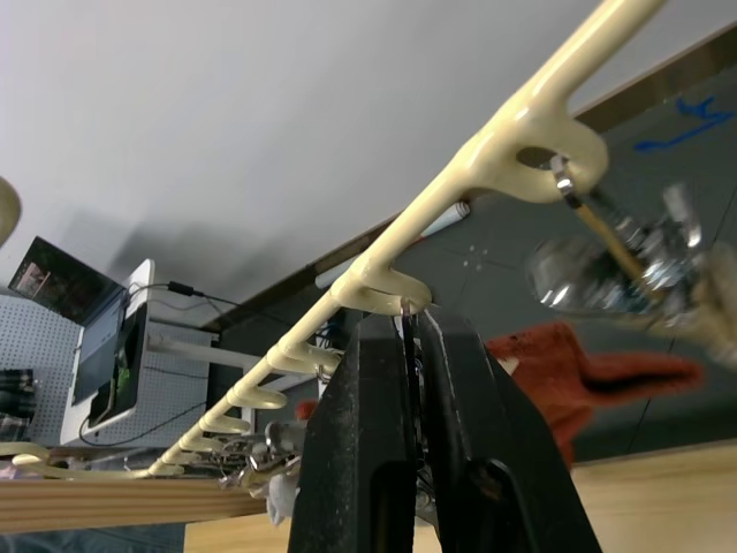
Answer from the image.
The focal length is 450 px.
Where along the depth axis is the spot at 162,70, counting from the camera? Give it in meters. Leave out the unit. 0.849
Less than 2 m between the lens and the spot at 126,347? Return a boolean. True
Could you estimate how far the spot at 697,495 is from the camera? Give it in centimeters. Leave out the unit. 24.6
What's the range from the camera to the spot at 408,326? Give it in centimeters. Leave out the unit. 9.0
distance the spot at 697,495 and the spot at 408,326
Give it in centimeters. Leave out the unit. 26.0
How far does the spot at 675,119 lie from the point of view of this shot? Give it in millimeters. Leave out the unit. 946
